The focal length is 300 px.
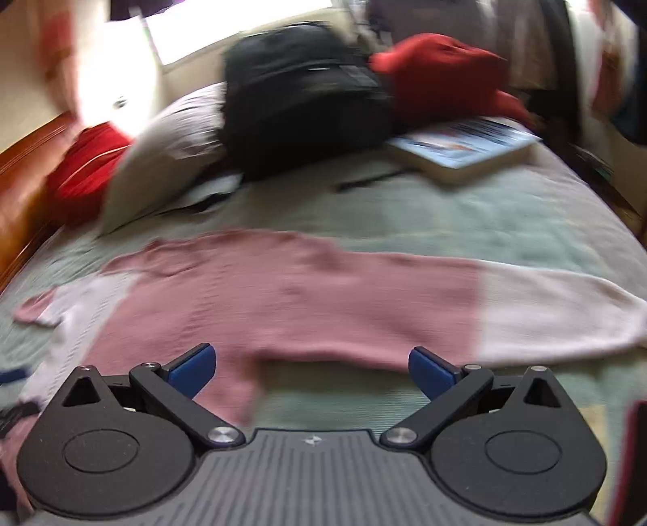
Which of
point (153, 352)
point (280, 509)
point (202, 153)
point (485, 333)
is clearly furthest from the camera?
point (202, 153)

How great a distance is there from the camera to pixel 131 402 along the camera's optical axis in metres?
0.08

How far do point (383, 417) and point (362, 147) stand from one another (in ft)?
1.64

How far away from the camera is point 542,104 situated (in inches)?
41.76

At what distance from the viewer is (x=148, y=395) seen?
0.07 meters

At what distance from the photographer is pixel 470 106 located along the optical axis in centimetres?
55.7

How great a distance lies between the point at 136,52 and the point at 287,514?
291.4 cm

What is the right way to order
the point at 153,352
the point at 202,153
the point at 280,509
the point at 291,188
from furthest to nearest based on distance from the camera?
the point at 202,153 > the point at 291,188 > the point at 153,352 > the point at 280,509

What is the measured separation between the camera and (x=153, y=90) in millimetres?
1947

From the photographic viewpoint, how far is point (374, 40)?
1341 mm

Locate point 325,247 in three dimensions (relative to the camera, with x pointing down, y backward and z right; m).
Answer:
(-0.034, -0.331, 0.014)

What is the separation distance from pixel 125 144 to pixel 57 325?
3.529 ft

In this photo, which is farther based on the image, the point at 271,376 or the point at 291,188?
the point at 291,188

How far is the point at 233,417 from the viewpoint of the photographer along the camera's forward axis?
21.0cm

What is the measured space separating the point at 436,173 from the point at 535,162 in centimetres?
21.5

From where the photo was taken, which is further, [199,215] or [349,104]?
[199,215]

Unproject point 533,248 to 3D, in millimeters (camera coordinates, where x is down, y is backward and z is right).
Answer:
(-33, -269, 245)

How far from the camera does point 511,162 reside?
0.41 metres

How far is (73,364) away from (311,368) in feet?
1.16

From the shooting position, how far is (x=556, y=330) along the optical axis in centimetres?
19.4

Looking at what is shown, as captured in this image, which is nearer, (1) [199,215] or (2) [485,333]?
(2) [485,333]

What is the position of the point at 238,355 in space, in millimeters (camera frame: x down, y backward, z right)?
(68, -256, -66)

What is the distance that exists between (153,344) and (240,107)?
429mm
